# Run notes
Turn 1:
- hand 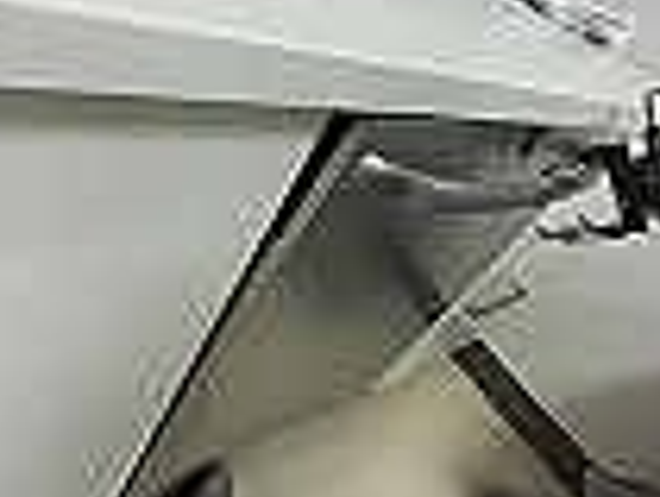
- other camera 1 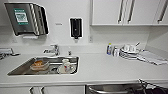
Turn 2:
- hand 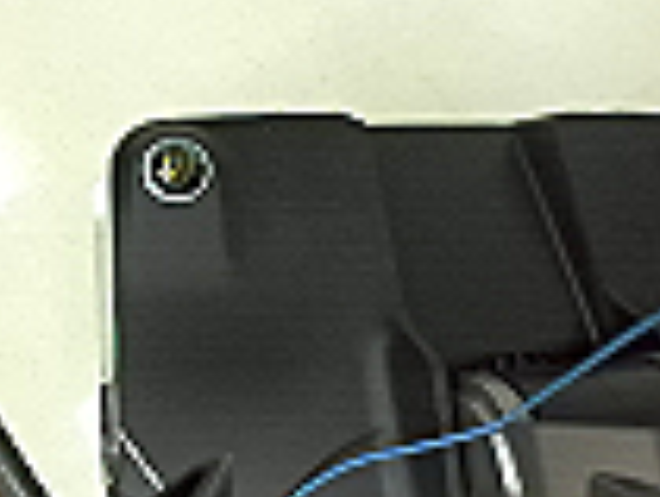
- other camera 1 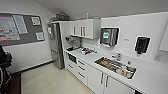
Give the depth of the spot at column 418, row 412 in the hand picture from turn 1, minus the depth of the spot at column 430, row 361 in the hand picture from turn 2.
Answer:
1.040 metres
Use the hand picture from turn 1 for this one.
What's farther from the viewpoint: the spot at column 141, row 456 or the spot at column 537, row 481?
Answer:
the spot at column 537, row 481
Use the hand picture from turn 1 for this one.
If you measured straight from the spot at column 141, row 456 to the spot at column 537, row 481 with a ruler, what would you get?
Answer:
1.112 metres
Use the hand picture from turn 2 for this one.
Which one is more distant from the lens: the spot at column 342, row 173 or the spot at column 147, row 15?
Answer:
the spot at column 147, row 15
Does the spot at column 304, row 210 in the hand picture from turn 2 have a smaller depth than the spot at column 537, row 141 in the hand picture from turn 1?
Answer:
yes
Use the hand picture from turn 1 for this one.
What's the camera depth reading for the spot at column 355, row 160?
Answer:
0.461 metres
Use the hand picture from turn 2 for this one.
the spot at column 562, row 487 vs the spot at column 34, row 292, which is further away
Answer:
the spot at column 34, row 292
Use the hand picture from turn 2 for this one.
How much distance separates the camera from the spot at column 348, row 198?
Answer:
0.477 metres
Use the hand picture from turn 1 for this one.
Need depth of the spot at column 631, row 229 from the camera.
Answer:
0.719 metres
